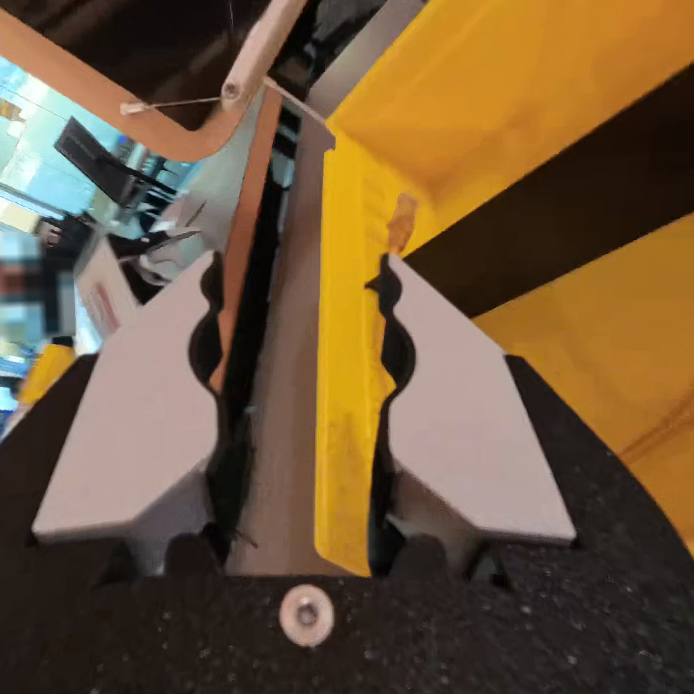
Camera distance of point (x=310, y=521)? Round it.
0.35 meters
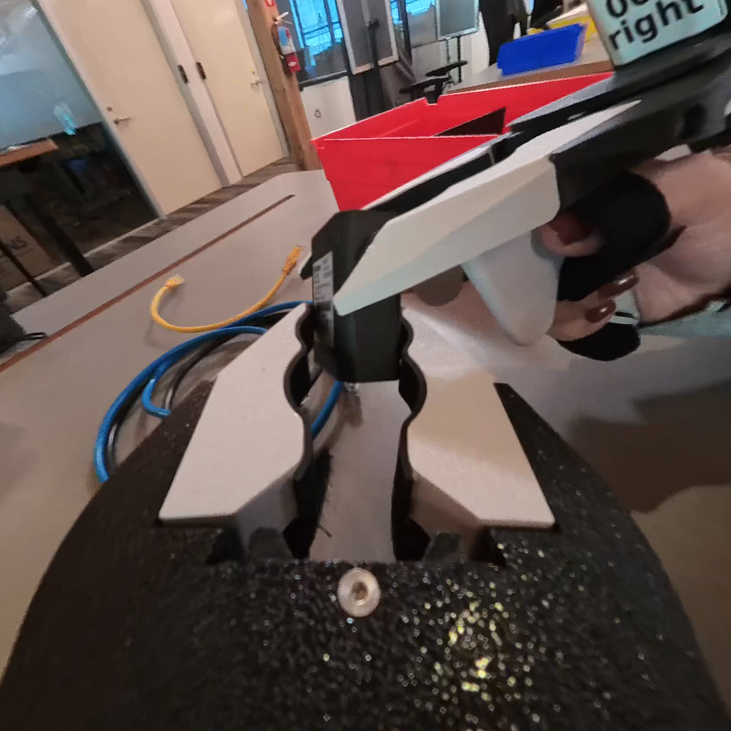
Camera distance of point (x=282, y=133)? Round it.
4.74 meters
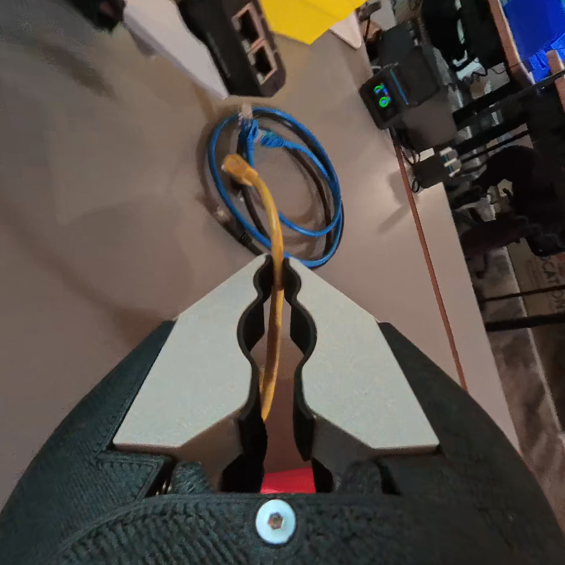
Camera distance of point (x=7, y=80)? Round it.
0.21 meters
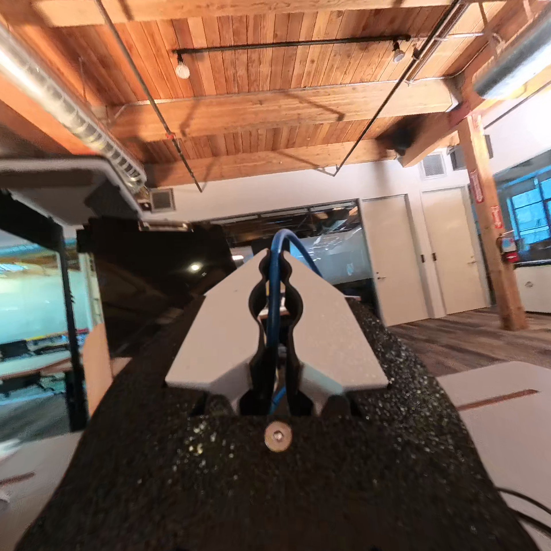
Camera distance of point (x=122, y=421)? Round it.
0.05 meters
